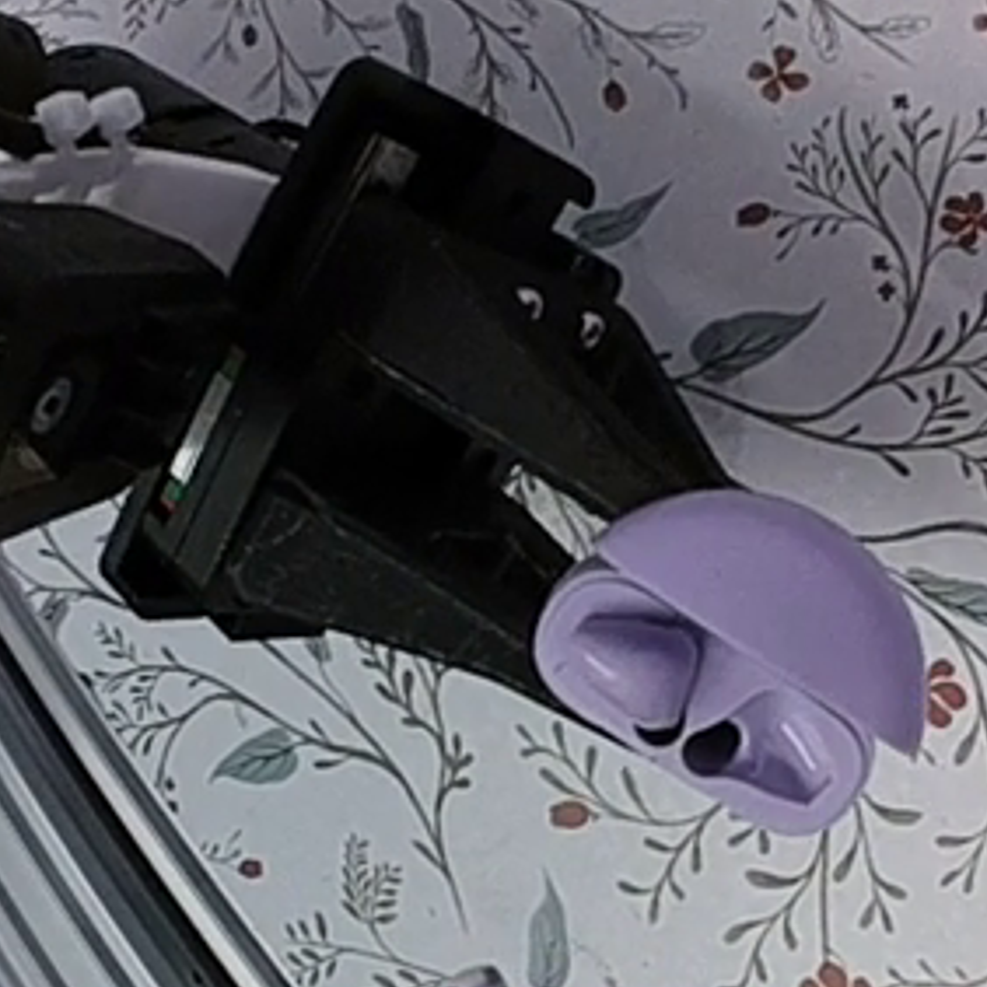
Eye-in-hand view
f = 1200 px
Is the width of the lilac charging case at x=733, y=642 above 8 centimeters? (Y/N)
N

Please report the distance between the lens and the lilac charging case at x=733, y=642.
132 millimeters

